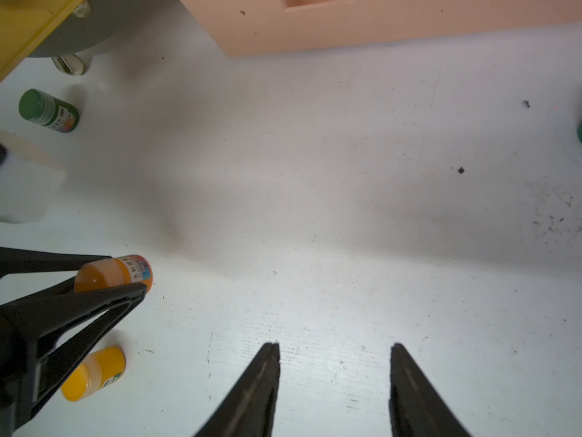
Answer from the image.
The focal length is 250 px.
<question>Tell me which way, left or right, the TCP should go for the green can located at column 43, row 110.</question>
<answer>left</answer>
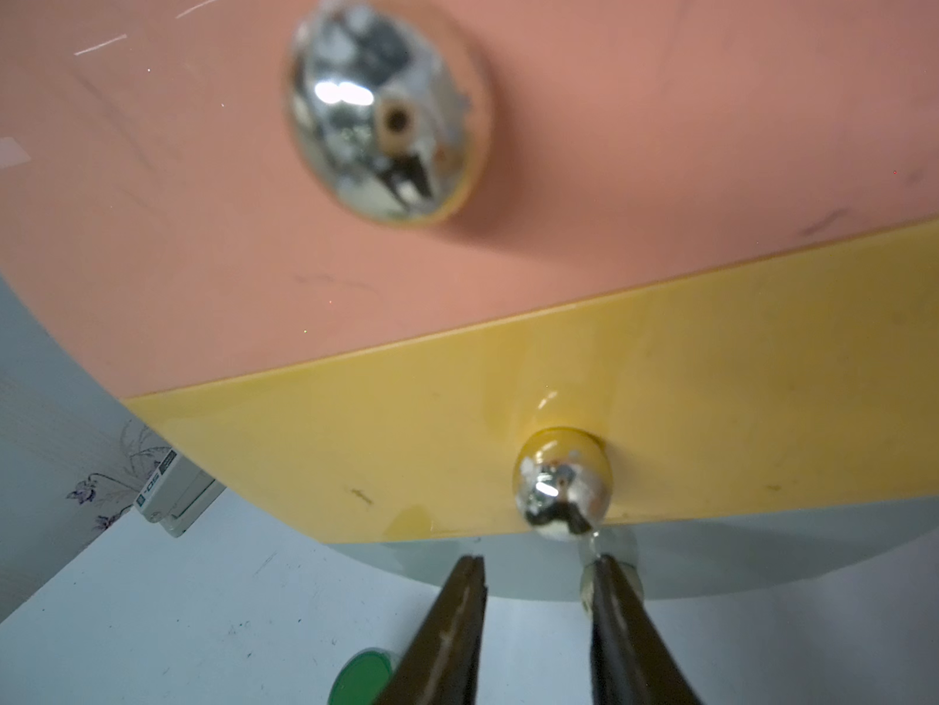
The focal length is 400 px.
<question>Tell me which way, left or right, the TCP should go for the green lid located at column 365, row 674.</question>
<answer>left</answer>
